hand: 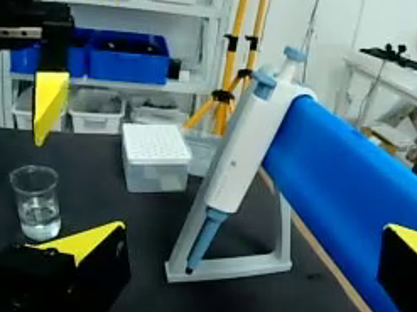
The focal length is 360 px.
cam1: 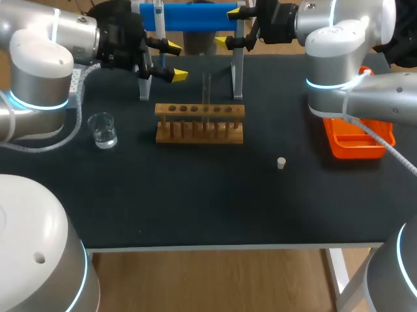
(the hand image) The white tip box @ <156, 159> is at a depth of 54 cm.
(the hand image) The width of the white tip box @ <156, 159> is 11 cm.
